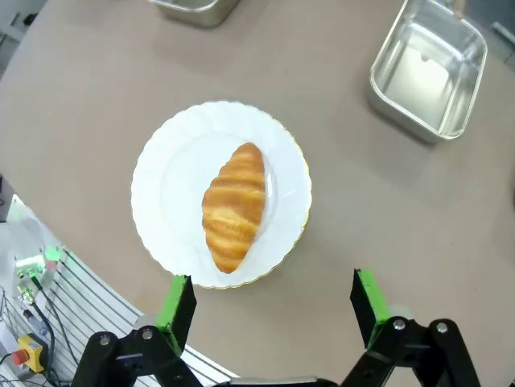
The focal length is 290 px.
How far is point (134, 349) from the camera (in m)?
0.09
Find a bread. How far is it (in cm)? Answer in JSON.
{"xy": [233, 206], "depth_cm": 29.9}
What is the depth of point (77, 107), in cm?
38.9
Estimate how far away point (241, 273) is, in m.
0.33
